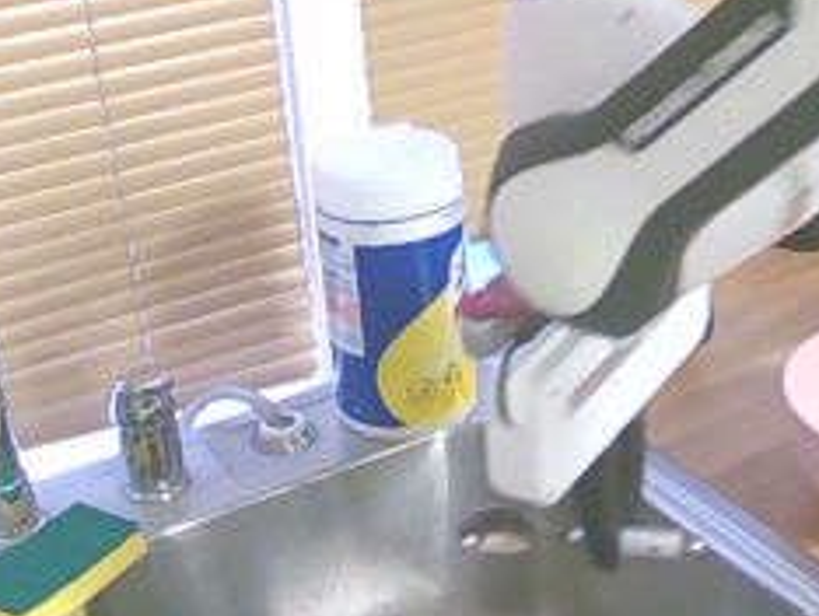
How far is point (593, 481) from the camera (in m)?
0.799
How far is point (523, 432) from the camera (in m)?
0.708
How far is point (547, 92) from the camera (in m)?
0.685
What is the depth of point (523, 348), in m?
0.705
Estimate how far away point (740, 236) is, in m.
0.617
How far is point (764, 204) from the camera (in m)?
0.624
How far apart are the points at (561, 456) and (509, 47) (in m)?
0.216
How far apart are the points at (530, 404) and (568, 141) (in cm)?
17.6
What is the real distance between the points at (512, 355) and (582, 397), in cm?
6.4
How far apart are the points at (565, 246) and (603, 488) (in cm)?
26.0
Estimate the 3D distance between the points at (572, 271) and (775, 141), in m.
0.111
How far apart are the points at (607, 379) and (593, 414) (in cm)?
2.3
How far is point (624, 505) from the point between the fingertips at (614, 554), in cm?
4.2
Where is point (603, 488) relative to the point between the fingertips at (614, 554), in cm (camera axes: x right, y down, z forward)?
-1.1, -4.9, -4.5
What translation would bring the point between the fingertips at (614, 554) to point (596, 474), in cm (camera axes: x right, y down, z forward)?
-1.5, -5.7, -4.8
